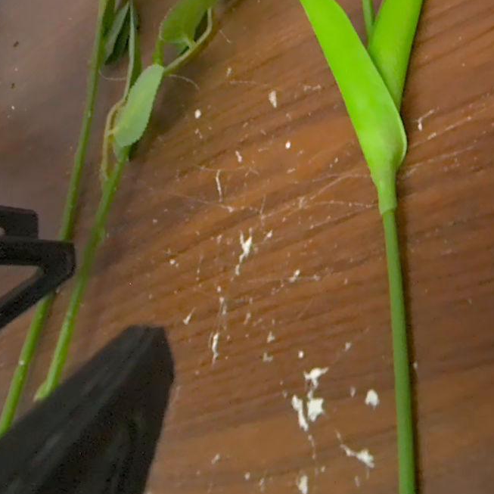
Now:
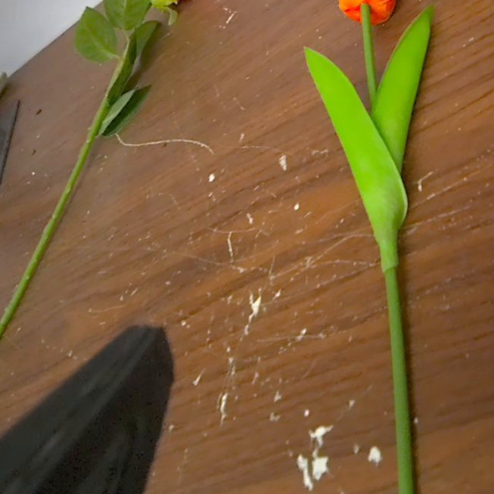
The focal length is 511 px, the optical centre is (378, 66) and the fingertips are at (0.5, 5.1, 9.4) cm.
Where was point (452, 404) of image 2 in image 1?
[453, 349]
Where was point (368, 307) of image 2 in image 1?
[365, 250]
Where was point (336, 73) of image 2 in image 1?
[329, 4]
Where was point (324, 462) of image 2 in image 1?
[320, 404]
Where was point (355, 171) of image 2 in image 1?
[350, 108]
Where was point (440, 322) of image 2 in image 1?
[441, 267]
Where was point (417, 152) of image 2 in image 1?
[418, 89]
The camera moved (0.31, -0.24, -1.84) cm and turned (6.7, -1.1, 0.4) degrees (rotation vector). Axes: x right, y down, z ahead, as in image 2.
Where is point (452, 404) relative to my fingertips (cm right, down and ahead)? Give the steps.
In image 1: (453, 349)
Lens distortion: small, but non-square pixels can throw off triangulation
Depth by eye ~ 16.9 cm
Right of the camera ~ 2.4 cm
Down from the camera ~ 10.5 cm
From the fingertips = (right, down, depth) - fingertips = (2.4, 10.5, 16.9) - (0.5, 5.1, 9.4) = (1.9, 5.4, 7.5) cm
Between the fingers? no
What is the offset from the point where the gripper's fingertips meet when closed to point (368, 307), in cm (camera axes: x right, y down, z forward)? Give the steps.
In image 1: (365, 250)
Lens distortion: small, but non-square pixels can throw off triangulation
Depth by eye ~ 20.5 cm
Right of the camera ~ -0.4 cm
Down from the camera ~ 9.1 cm
From the fingertips = (right, down, depth) - fingertips = (-0.4, 9.1, 20.5) - (0.5, 5.1, 9.4) = (-0.9, 4.0, 11.1) cm
Between the fingers? no
